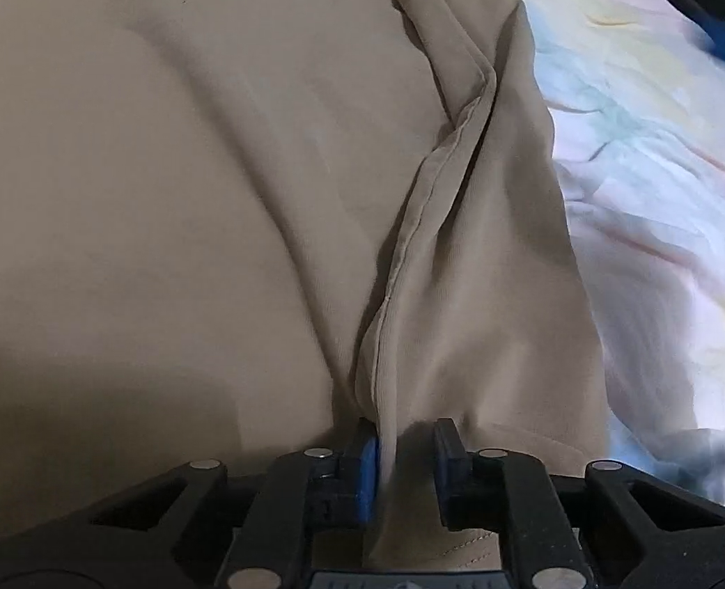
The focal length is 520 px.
In three-dimensional space, how far apart are point x=153, y=135 and point x=509, y=67? Tell me briefly.
=> About 18.9cm apart.
Point x=368, y=333 from point x=538, y=266, distance? Tell me briefly.
=> ~8.1cm
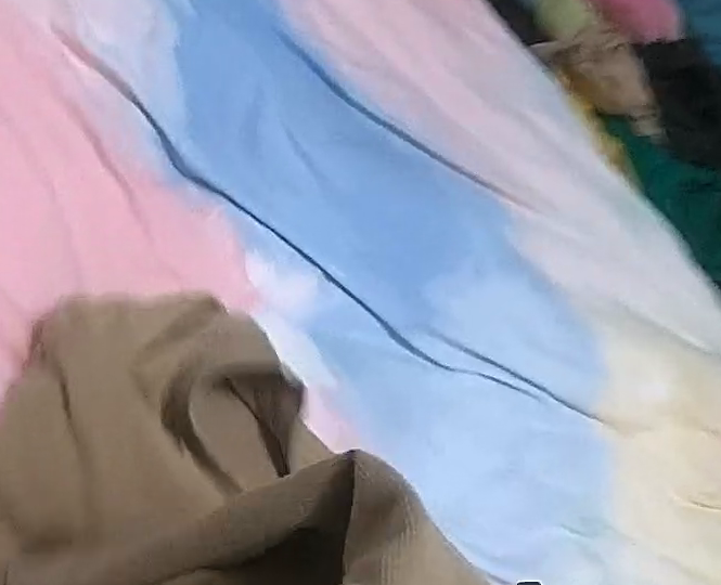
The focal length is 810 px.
In three-dimensional space, how far apart are point x=651, y=556 and point x=127, y=73? Tell me briefly.
=> About 48.8cm apart.
Point x=214, y=57 from point x=702, y=221, distance? Tell me briefly.
=> ~114.0cm
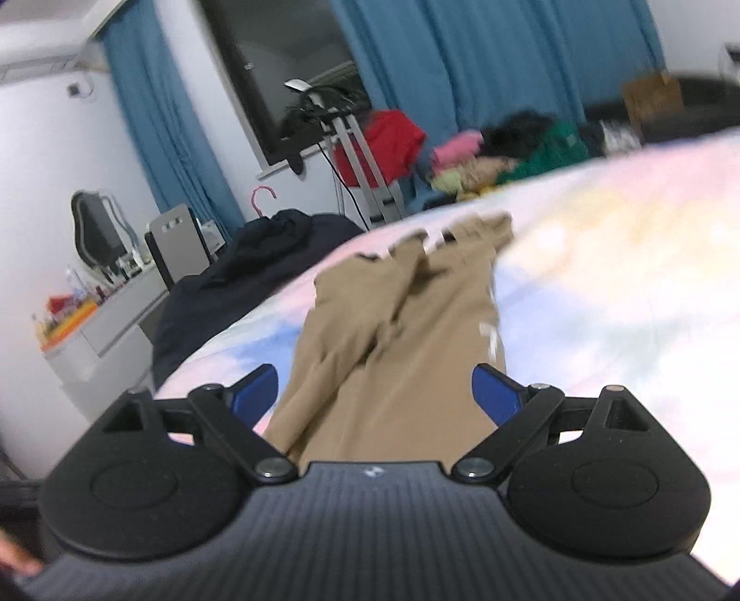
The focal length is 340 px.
In three-dimensional space, how far apart are point x=560, y=98 and point x=113, y=303? Tell me briefly.
=> About 217.6cm apart.
Point x=278, y=47 from point x=310, y=306, distance? Tell me briefly.
=> ~180.3cm
